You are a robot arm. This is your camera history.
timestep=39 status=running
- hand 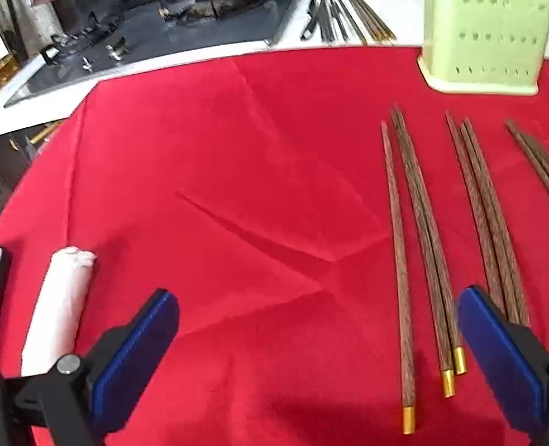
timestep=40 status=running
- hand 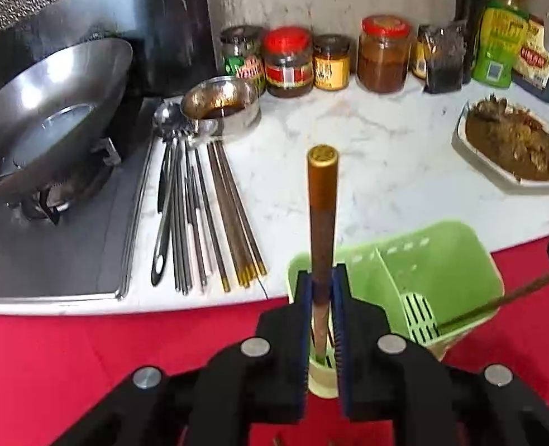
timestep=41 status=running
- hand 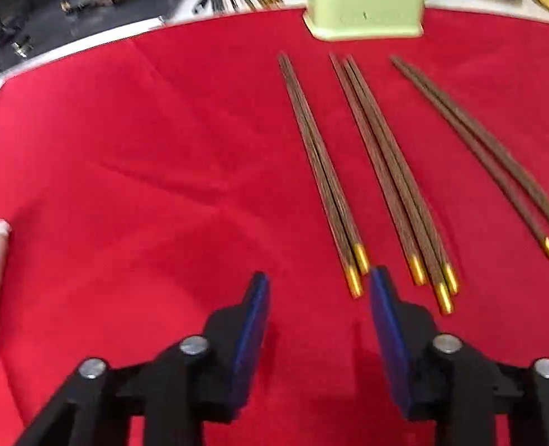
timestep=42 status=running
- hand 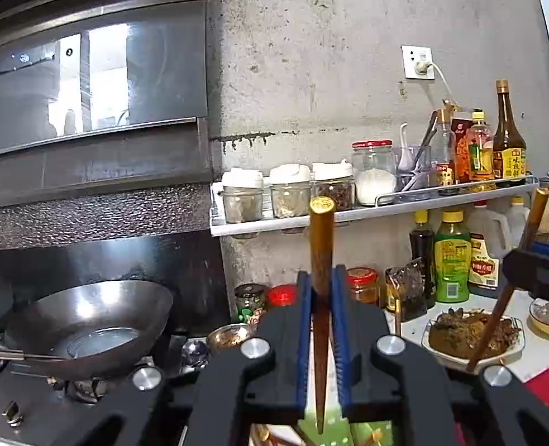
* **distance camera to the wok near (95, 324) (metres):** 0.677
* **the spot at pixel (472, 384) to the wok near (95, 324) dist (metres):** 0.784
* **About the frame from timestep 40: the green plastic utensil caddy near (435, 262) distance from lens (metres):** 0.268
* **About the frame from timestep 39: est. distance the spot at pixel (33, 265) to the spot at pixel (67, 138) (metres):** 0.208
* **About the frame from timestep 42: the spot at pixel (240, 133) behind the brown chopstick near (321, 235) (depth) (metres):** 0.640
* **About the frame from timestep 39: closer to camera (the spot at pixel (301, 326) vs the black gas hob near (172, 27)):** spot at pixel (301, 326)
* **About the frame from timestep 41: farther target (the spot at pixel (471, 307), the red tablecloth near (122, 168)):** red tablecloth near (122, 168)
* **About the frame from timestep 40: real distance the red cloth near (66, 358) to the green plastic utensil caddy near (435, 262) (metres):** 0.408
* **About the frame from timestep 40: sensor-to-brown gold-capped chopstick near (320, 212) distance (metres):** 0.088
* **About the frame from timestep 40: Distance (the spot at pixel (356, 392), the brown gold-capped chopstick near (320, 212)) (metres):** 0.045
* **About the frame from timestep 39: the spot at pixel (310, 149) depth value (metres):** 0.294
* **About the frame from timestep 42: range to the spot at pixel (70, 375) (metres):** 0.441
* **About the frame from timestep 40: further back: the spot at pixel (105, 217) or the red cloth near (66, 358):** spot at pixel (105, 217)
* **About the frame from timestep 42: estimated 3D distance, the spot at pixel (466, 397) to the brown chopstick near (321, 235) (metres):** 0.059
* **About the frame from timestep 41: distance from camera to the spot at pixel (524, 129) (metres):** 0.241
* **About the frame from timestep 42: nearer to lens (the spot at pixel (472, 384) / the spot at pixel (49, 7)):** spot at pixel (472, 384)
